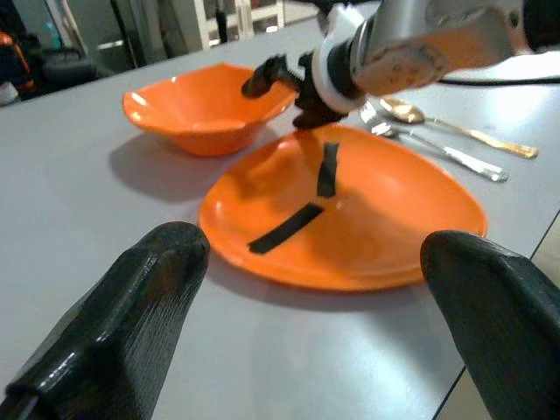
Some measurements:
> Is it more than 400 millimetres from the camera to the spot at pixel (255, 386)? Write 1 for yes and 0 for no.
0
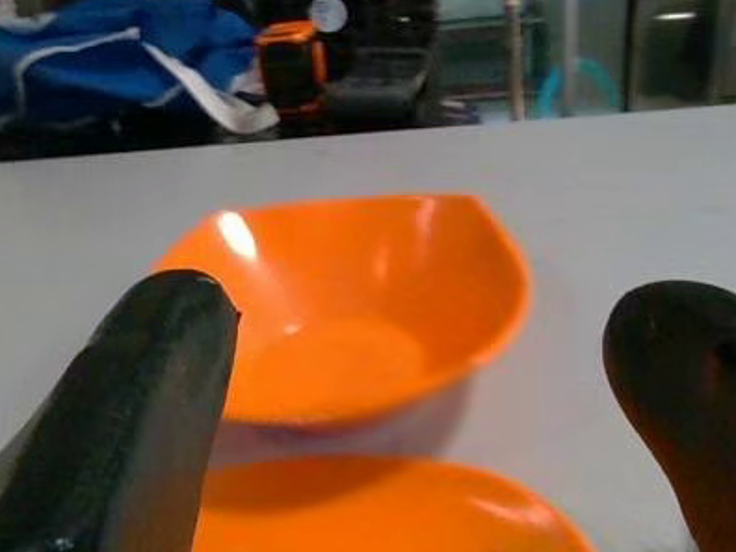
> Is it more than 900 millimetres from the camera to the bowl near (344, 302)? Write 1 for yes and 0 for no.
0
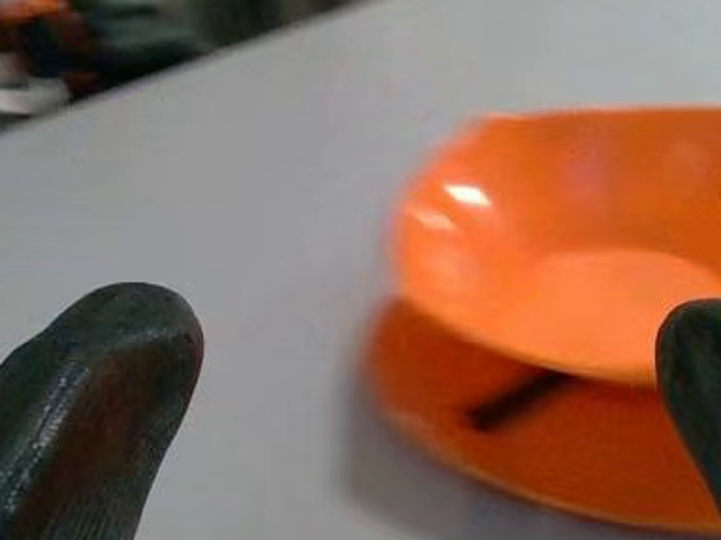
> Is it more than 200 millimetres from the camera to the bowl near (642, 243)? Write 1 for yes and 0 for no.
1
